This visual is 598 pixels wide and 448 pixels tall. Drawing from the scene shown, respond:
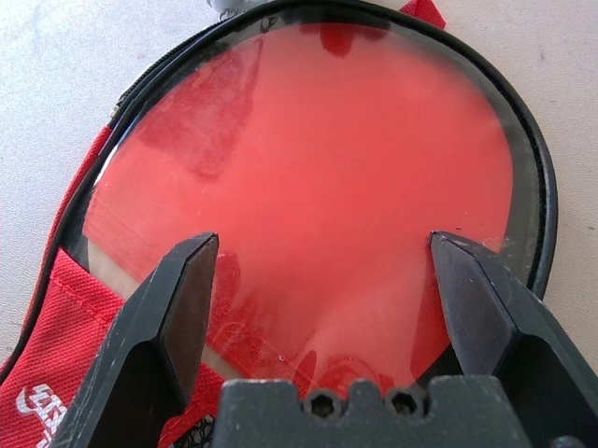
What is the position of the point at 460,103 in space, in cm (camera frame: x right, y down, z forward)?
(6.8, -4.9, 14.8)

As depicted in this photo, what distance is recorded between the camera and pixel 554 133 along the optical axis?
14.5 cm

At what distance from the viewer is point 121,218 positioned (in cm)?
14.3

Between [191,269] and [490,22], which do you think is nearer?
[191,269]

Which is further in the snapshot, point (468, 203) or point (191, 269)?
point (468, 203)

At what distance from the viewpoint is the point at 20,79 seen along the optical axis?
0.655 ft

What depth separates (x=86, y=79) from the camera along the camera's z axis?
19.3 cm

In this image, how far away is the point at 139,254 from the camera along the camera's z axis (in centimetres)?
13.7

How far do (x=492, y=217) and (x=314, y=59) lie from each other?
102 mm

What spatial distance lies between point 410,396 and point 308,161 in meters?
0.100

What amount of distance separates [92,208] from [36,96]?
9.7cm

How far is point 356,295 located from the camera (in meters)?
0.124

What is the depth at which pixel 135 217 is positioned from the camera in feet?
0.467

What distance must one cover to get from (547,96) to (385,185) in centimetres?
8.3

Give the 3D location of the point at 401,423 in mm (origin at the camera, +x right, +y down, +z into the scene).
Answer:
(17, 30, 55)

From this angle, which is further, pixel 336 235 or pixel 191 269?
pixel 336 235

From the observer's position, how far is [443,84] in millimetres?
152
